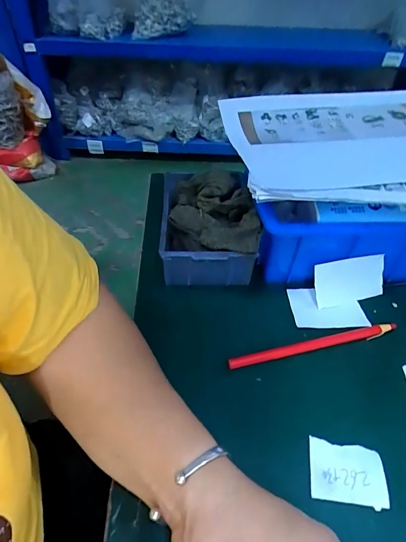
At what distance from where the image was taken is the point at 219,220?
1.190 ft

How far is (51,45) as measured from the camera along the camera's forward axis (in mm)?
2214

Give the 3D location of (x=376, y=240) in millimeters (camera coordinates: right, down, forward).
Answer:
(164, -29, 325)

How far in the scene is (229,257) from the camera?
319 millimetres

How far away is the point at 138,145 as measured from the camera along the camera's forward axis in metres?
2.090

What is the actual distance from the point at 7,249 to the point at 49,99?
2638mm

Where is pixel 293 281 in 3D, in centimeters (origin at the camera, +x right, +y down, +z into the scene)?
(9.6, 1.1, 36.4)

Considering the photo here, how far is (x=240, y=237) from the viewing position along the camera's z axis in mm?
324

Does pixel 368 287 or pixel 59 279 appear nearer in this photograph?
pixel 59 279

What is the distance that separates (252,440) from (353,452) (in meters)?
0.075

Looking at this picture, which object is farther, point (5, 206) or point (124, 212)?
point (124, 212)

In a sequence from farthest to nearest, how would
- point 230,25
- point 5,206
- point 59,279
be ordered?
point 230,25
point 59,279
point 5,206

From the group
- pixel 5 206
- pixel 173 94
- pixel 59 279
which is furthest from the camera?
pixel 173 94

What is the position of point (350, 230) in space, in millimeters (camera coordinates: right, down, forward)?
(136, -37, 315)

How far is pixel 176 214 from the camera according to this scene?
36.6 cm

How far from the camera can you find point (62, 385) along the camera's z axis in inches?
9.01

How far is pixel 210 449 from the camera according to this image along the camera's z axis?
0.673 ft

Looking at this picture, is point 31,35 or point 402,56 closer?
point 402,56

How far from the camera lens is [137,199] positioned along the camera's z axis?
5.536ft

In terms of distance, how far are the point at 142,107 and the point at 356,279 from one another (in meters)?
2.043

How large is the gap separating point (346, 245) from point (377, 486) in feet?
0.647

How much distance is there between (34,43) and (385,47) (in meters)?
2.135

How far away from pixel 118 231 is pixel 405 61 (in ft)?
4.622
